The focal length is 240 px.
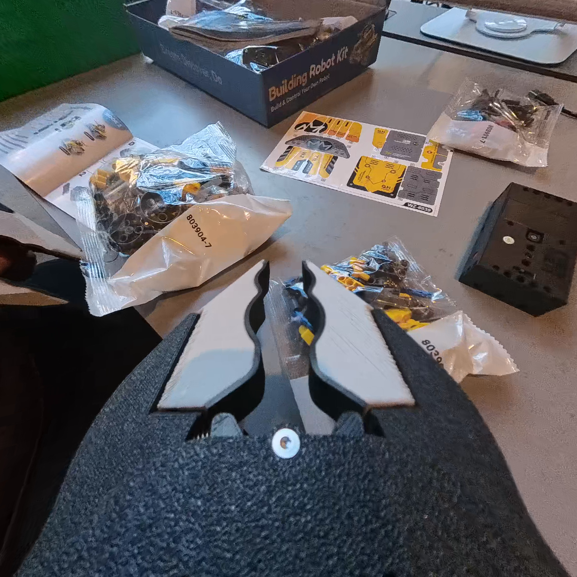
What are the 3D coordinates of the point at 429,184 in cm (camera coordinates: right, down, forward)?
(14.6, -10.7, 25.0)

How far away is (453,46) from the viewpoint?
394 millimetres

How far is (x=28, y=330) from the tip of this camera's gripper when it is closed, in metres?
0.348

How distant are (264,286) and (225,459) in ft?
0.272

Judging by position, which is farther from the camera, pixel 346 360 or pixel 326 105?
pixel 326 105

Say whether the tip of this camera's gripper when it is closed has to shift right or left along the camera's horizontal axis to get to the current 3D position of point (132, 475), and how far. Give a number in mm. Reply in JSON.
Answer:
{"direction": "left", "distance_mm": 31}

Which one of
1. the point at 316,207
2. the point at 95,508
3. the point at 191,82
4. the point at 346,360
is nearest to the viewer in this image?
the point at 95,508

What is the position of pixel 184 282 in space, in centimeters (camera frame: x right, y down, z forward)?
(-8.2, -0.5, 19.2)

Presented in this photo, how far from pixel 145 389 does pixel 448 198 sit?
0.945 ft

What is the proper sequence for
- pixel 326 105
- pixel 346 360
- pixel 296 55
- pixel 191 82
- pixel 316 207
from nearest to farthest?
pixel 346 360
pixel 316 207
pixel 296 55
pixel 326 105
pixel 191 82

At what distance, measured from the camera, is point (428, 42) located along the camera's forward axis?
0.409 meters

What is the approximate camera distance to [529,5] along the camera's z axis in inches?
11.75

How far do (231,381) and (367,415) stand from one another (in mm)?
37

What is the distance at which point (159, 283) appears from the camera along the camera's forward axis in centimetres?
18.0

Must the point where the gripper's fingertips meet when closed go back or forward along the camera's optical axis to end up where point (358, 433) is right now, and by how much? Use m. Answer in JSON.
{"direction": "back", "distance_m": 0.096}

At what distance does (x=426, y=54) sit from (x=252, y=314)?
532mm

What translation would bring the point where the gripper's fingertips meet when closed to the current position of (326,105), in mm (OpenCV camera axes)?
(53, -235, 178)

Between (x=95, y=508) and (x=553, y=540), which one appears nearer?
(x=95, y=508)

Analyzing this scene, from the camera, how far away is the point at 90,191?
10.33 inches

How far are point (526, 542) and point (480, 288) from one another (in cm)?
18.8

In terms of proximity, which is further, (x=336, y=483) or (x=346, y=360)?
(x=346, y=360)

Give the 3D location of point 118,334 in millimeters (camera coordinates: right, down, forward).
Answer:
(-207, 55, 295)

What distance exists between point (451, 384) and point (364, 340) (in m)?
0.026

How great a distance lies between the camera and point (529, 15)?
309 mm

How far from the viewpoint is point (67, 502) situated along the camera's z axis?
4.6 cm

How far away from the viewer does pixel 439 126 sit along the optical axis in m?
0.280

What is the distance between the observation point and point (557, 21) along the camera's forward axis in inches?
11.83
